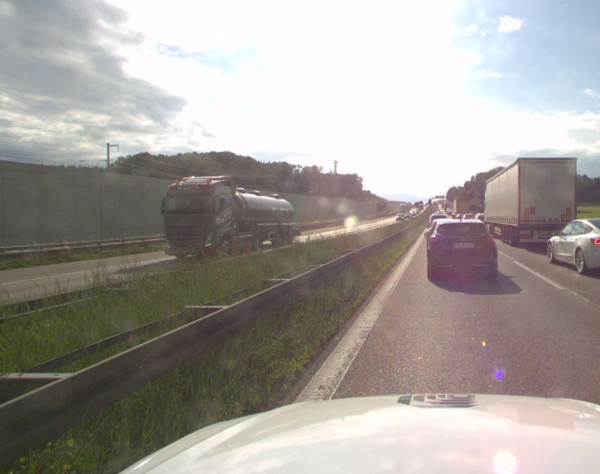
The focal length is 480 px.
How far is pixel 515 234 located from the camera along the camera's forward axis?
2111 centimetres

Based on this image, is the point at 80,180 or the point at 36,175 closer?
the point at 36,175

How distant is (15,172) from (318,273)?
101 ft

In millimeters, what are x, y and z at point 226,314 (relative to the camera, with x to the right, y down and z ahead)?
(-592, 686, 4701)

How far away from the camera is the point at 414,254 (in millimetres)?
18657

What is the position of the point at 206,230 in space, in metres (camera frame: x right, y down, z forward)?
(-4.09, -0.34, 25.03)

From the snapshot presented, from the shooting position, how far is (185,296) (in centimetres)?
548

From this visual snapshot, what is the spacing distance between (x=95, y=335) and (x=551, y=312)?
5878 millimetres

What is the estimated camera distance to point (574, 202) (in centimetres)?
1793

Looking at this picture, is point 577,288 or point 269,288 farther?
point 577,288

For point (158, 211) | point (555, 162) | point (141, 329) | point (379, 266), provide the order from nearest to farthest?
point (141, 329) → point (379, 266) → point (555, 162) → point (158, 211)

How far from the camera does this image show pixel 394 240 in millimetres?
21838

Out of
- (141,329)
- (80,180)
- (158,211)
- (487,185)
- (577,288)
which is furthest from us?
(158,211)

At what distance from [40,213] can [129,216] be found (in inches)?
339

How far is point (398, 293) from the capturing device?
363 inches

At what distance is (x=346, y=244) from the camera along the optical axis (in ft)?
41.1

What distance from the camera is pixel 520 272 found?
11352mm

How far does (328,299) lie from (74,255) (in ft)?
77.7

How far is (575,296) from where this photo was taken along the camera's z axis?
7.73m

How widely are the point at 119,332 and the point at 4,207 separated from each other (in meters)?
32.3

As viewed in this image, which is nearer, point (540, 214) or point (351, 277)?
point (351, 277)

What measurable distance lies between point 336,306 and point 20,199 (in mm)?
31092

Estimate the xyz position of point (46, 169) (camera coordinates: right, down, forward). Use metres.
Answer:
(-15.29, -4.35, 35.78)
